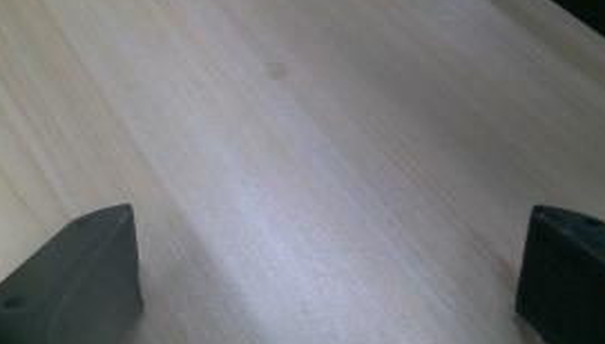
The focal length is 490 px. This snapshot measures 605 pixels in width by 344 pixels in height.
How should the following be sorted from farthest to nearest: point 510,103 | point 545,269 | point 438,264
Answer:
point 510,103 > point 438,264 > point 545,269

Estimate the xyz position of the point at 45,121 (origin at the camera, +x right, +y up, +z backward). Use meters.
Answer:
(-0.067, 0.013, -0.126)

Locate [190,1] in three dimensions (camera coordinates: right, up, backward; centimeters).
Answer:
(-3.4, 5.2, -15.1)

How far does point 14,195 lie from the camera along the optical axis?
0.373ft

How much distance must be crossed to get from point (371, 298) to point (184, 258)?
42mm

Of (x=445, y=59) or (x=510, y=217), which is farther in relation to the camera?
(x=445, y=59)

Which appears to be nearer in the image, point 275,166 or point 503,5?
point 275,166

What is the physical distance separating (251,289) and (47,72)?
87 mm

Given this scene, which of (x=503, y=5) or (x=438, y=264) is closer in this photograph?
(x=438, y=264)

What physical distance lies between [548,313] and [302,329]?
0.148 feet

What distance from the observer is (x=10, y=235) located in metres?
0.108

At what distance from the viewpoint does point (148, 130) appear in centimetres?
12.5

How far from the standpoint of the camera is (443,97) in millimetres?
131

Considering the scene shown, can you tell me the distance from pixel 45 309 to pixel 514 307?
0.288 feet

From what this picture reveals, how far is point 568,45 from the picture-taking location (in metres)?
0.141

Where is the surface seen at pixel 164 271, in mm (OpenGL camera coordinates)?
(-30, -22, -104)

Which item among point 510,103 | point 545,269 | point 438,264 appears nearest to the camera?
point 545,269

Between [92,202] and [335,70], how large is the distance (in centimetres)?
7.2

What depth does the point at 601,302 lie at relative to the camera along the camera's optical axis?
6.9cm

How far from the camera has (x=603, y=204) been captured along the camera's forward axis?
11.4 cm

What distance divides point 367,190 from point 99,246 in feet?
0.207

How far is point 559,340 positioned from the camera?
0.078 metres

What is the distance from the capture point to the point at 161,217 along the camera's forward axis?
111 millimetres
